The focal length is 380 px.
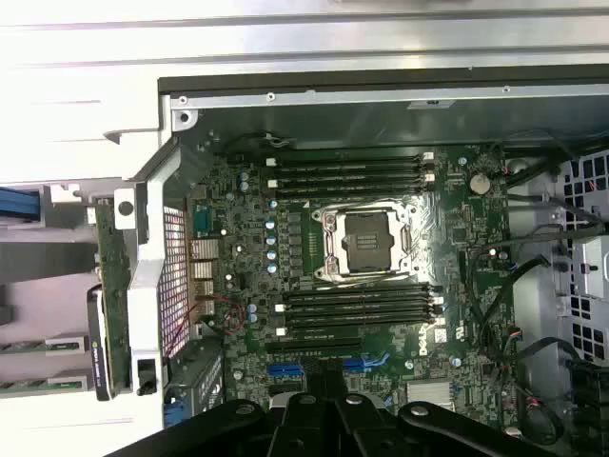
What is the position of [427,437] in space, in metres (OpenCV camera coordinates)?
(0.031, 0.051, 0.093)

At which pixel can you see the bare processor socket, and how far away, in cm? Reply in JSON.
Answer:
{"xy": [365, 239], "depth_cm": 35.9}

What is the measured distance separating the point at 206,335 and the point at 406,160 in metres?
0.254

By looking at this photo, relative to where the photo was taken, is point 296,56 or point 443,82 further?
point 296,56

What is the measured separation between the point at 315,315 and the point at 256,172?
0.484 ft

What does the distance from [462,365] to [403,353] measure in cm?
5.9

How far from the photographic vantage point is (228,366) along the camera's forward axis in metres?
0.357

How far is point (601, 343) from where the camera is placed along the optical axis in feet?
1.087

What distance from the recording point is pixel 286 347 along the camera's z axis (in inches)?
14.03

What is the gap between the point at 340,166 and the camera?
36.1 centimetres

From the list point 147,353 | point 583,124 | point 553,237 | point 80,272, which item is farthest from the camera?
point 80,272

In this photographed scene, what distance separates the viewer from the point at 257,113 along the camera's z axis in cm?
22.9

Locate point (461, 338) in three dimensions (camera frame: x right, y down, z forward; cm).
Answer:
(15.3, 10.3, 36.3)

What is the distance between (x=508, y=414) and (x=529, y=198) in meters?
0.216

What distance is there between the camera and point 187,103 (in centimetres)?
21.2

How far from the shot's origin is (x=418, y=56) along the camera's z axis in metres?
0.391

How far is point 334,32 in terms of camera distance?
1.277 feet

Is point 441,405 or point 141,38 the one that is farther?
point 141,38
